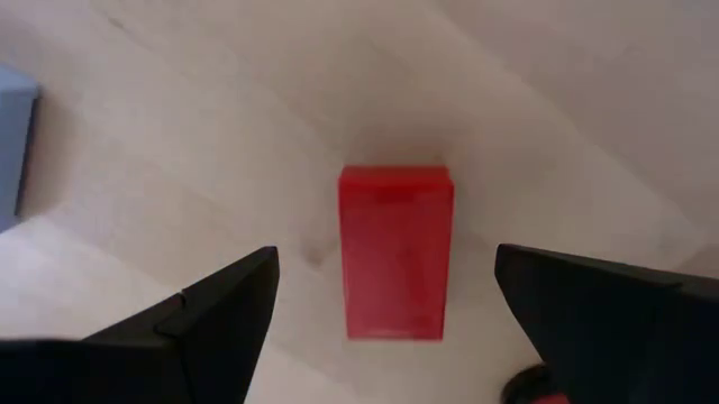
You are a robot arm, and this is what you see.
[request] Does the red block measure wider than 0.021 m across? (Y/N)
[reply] Y
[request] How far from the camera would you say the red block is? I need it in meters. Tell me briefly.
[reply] Depth: 0.116 m.
